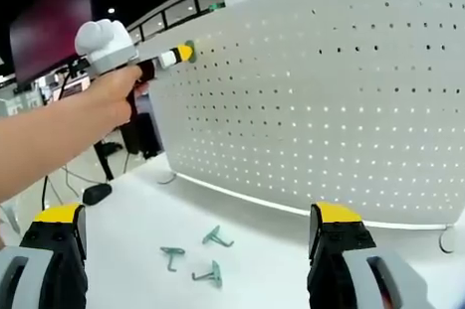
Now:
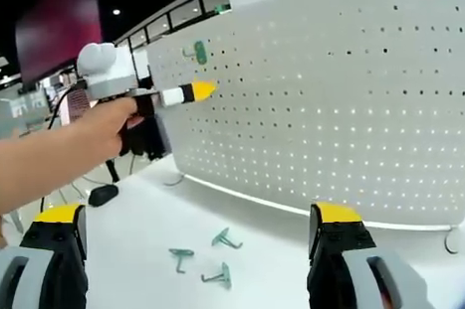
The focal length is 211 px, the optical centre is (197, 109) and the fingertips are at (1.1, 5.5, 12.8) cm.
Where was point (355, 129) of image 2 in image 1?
[346, 127]
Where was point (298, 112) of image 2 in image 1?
[288, 110]
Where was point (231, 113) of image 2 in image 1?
[221, 112]
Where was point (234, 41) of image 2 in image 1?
[225, 39]
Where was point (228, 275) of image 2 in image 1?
[218, 273]
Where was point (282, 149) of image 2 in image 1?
[272, 147]
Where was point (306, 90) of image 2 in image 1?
[296, 88]
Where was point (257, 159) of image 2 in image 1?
[248, 157]
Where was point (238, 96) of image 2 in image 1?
[228, 95]
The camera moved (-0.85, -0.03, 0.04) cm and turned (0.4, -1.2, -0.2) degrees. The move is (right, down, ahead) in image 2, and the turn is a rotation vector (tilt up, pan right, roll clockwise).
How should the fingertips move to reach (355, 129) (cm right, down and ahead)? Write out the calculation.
In image 1: (346, 127)
Lens distortion: too large to triangulate
Depth ≈ 22.7 cm
Right of the camera ≈ 21.5 cm
Down from the camera ≈ 2.7 cm
From the fingertips = (right, down, depth) − fingertips = (21.5, 2.7, 22.7) − (1.1, 5.5, 12.8) = (20.4, -2.8, 9.9) cm
Would the fingertips close on that exact spot? no
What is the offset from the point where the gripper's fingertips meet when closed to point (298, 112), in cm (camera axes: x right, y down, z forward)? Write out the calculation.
In image 1: (288, 110)
Lens distortion: small
With the camera's turn undone = (288, 110) rotated by (-0.4, 1.2, 0.2) degrees = (293, 112)
Disparity in x = 293 − 298 = -5 px, too small to triangulate
Depth ≈ 28.7 cm
Right of the camera ≈ 14.9 cm
Down from the camera ≈ 0.4 cm
From the fingertips = (right, down, depth) − fingertips = (14.9, 0.4, 28.7) − (1.1, 5.5, 12.8) = (13.8, -5.1, 15.9) cm
Would the fingertips close on that exact spot? no
